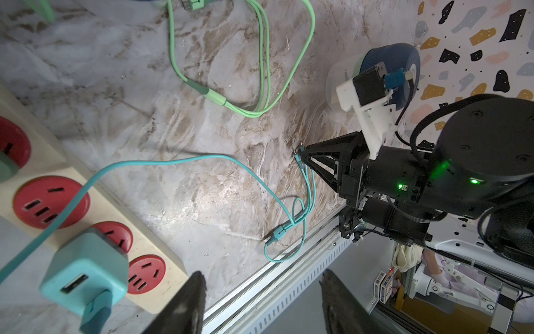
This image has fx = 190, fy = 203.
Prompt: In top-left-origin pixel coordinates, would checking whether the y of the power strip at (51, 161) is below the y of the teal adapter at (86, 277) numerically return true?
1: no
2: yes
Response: 2

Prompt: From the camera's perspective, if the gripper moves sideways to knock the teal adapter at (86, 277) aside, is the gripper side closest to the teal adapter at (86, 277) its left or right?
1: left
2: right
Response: 1

